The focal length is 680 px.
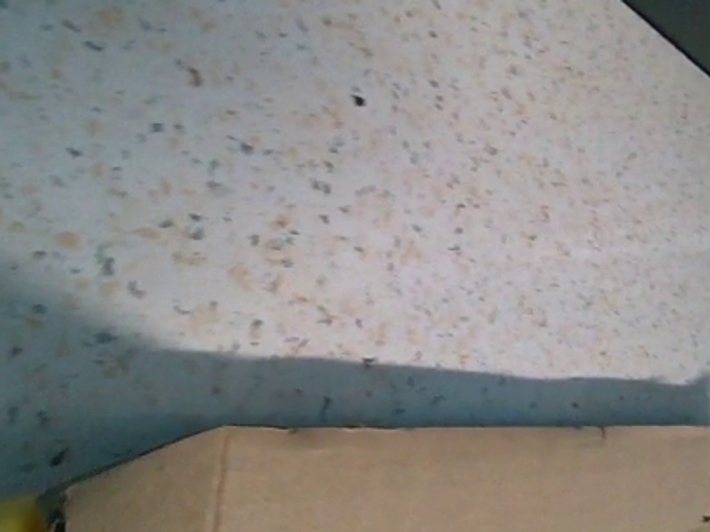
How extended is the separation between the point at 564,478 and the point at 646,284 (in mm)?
126

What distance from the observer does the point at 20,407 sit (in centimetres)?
12.0

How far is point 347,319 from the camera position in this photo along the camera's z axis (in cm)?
17.3

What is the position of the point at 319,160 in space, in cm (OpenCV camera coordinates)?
(-0.9, -2.6, 17.2)

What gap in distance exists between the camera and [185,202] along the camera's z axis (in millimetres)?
145

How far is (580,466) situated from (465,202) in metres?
0.10

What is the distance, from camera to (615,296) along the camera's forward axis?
0.28 m

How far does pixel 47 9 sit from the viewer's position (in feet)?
0.43

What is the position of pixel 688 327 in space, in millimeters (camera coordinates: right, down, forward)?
(169, 31, 332)

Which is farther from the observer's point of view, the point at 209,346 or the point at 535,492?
the point at 535,492

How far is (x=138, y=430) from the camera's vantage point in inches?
5.25

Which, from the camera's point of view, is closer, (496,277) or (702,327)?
(496,277)

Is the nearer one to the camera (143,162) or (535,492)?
(143,162)

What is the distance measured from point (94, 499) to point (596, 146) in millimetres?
234

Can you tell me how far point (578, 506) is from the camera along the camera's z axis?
0.22 metres

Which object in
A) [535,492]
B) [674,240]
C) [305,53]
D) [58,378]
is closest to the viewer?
[58,378]

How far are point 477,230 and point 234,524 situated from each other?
122 millimetres

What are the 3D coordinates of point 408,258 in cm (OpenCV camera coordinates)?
(1.5, -0.2, 19.1)

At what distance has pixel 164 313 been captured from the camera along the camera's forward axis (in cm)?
14.0

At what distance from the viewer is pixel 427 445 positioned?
0.17 m

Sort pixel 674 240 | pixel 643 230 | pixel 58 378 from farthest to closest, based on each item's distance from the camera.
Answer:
1. pixel 674 240
2. pixel 643 230
3. pixel 58 378

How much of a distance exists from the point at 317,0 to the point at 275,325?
3.33 inches
